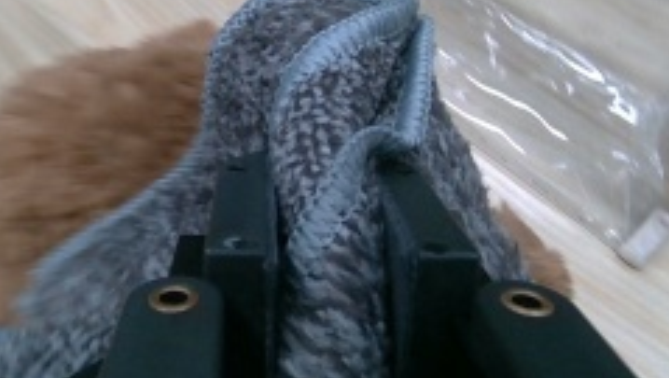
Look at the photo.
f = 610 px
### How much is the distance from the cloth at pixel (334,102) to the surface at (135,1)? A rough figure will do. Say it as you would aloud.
twelve inches

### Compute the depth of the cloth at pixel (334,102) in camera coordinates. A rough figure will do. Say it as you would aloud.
four inches

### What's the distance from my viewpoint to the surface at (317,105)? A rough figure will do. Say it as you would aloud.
four inches

